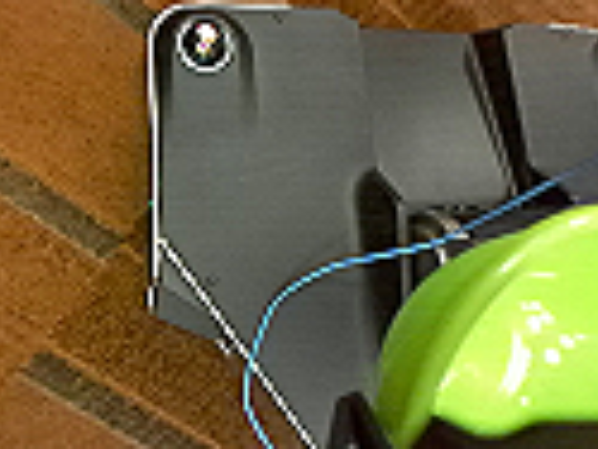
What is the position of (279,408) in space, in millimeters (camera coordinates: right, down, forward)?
(-17, 159, 374)

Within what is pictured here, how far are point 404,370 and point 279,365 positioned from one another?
27.6cm

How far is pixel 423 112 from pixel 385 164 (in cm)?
9.4

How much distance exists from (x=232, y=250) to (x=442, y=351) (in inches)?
12.04

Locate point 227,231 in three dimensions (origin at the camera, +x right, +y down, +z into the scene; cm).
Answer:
(-6.8, 0.7, 41.1)

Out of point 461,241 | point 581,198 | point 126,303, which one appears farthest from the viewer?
point 126,303

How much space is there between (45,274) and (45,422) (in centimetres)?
22.2

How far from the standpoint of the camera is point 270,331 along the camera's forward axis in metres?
0.395

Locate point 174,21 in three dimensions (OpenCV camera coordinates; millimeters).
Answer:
(-124, -203, 432)

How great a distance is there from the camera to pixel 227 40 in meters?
0.434

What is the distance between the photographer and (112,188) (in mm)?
676

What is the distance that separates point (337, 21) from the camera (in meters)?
0.471

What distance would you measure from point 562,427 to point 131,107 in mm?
689

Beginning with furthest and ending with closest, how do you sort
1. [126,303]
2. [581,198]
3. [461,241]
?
[126,303] > [581,198] > [461,241]

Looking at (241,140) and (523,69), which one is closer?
(241,140)

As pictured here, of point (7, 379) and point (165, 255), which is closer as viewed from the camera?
point (165, 255)

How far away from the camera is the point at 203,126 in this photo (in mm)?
423

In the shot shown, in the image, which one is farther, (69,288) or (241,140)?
(69,288)

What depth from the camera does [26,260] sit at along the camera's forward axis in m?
0.645

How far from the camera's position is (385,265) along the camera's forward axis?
42.2cm

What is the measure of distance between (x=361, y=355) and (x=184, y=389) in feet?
1.314

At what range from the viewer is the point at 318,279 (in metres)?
0.415

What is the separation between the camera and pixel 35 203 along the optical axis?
0.650 m
